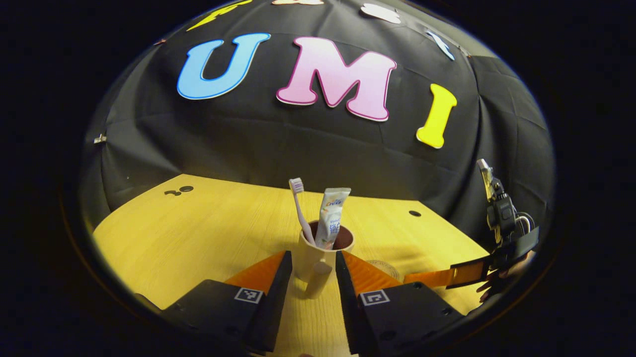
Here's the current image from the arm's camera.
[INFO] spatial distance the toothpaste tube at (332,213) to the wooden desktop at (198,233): 0.280 m
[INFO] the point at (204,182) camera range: 0.482 m
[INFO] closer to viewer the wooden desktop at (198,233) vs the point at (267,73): the wooden desktop at (198,233)
